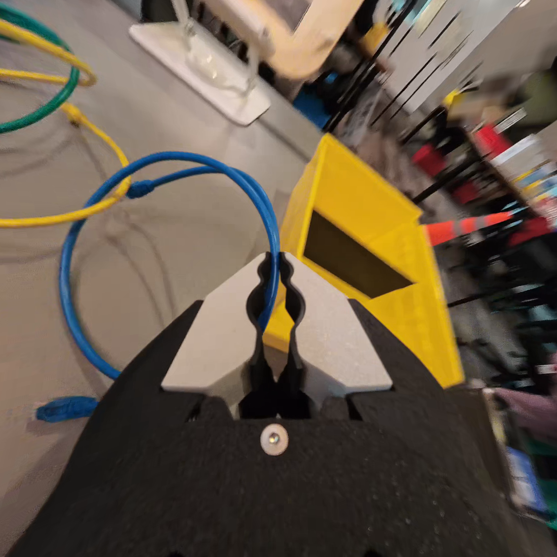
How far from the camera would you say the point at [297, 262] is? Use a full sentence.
In this image, the depth of the point at [297, 262] is roughly 12.1 cm.
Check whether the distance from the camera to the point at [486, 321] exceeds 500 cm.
nope
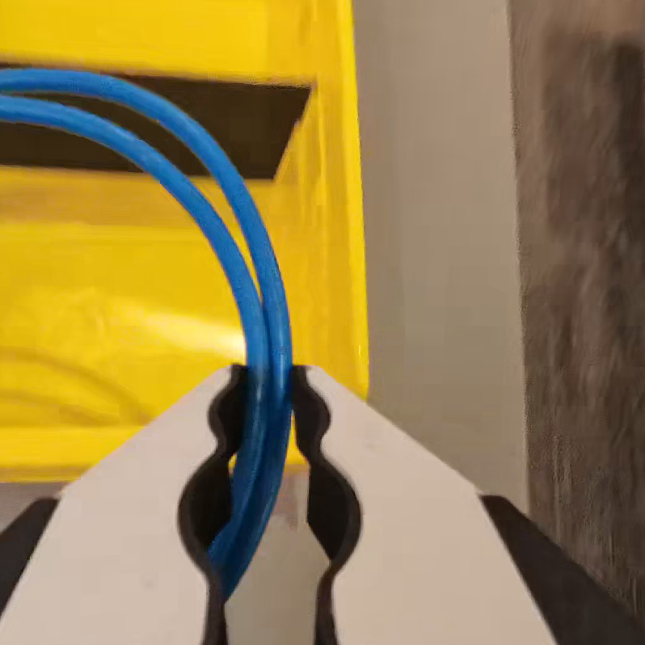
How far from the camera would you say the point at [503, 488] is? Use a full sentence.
In this image, the depth of the point at [503, 488] is roughly 31.7 cm.
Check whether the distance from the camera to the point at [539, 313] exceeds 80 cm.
yep
